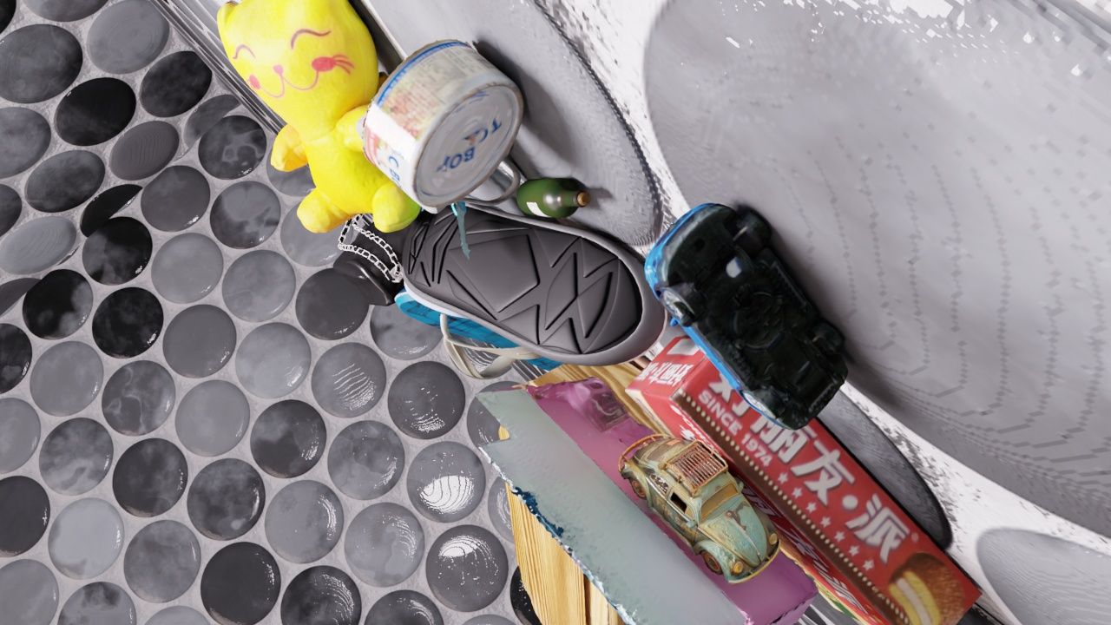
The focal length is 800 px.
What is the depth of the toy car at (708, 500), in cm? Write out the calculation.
Opposite edges: (640, 439), (766, 567)
Physical span: about 10.8 cm
Span in the image = sqrt((766 - 640)^2 + (567 - 439)^2) = 180 px
Depth = focal length * physical span / span in the image = 800 * 10.8 / 180 = 48.0 cm
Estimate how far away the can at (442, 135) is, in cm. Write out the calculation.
Opposite edges: (492, 64), (391, 180)
Physical span: about 8.5 cm
Span in the image = sqrt((492 - 391)^2 + (180 - 64)^2) = 154 px
Depth = focal length * physical span / span in the image = 800 * 8.5 / 154 = 44.2 cm
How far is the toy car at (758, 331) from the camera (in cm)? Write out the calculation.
Opposite edges: (675, 222), (833, 398)
Physical span: about 10.7 cm
Span in the image = sqrt((833 - 675)^2 + (398 - 222)^2) = 237 px
Depth = focal length * physical span / span in the image = 800 * 10.7 / 237 = 36.1 cm
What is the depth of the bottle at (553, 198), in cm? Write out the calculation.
Opposite edges: (515, 197), (591, 199)
Physical span: about 4.8 cm
Span in the image = sqrt((591 - 515)^2 + (199 - 197)^2) = 76 px
Depth = focal length * physical span / span in the image = 800 * 4.8 / 76 = 50.5 cm
